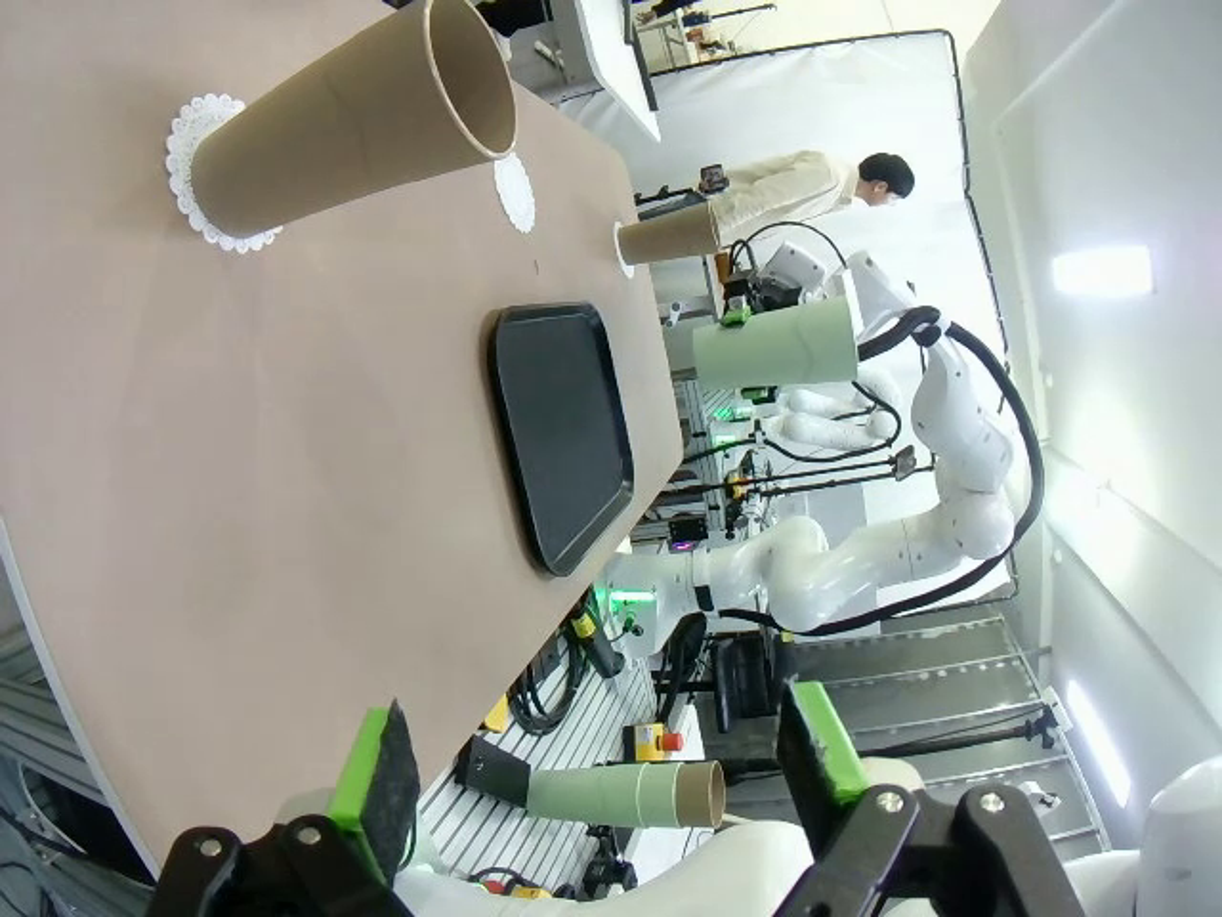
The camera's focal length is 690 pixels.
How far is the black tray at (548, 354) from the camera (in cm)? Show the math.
True size ≈ 26.2 cm
Edges: (537, 306), (590, 545)
Size in pixels = sqrt((590 - 537)^2 + (545 - 306)^2) = 245 px
Distance = focal length * true size / size in pixels = 690 * 26.2 / 245 = 73.8 cm
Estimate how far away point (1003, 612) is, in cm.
429.5
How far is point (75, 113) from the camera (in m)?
0.21
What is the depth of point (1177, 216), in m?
2.04
